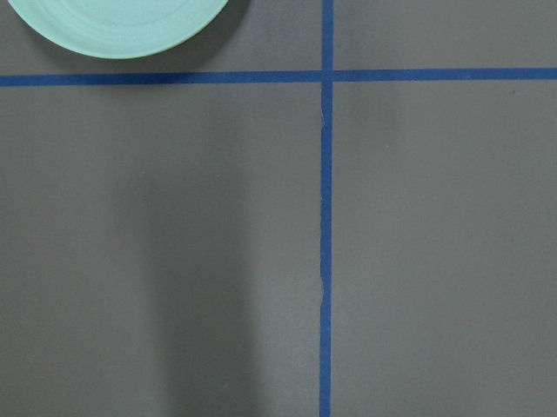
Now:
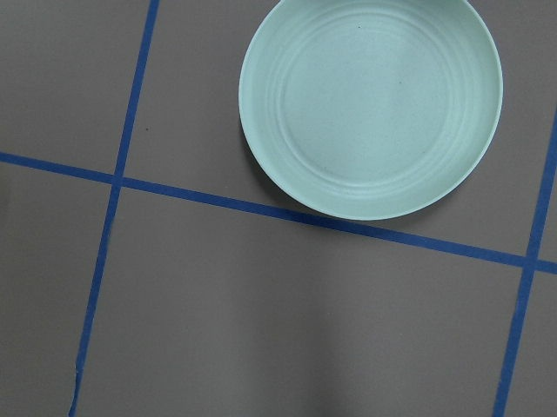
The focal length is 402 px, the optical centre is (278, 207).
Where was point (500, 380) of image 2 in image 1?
[323, 198]
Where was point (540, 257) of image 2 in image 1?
[334, 68]
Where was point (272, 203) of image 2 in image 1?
[63, 71]
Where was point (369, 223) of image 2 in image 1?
[165, 70]
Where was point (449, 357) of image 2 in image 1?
[270, 187]
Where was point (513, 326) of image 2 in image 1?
[324, 141]
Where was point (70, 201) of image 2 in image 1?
out of view
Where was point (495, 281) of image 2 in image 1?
[298, 101]
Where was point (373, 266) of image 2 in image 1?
[179, 113]
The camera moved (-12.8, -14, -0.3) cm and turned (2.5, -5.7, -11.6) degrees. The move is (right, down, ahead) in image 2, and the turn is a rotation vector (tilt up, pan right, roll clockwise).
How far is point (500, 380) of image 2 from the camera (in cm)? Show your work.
Match in image 1: (323, 198)
Lens distortion: small
Corrected for the turn = (323, 198) rotated by (-2.5, 5.7, 11.6) degrees = (363, 229)
Shift in y = 229 − 380 = -151 px
Pixels from centre = 229 − 207 = 22 px
Depth = (focal length × move down − pixels from centre × move ahead) / shift = (402 × (-14) − 22 × (-0.3)) / (-151) = (-5628 − (-6.6)) / (-151) = -5621.4 / (-151) = 37.2 cm
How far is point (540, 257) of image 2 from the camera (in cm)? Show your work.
Match in image 1: (334, 68)
Lens distortion: small
Corrected for the turn = (334, 68) rotated by (-2.5, 5.7, 11.6) degrees = (400, 103)
Shift in y = 103 − 257 = -154 px
Pixels from centre = 103 − 207 = -104 px
Depth = (focal length × move down − pixels from centre × move ahead) / shift = (402 × (-14) − (-104) × (-0.3)) / (-154) = (-5628 − 31.2) / (-154) = -5659.2 / (-154) = 36.7 cm
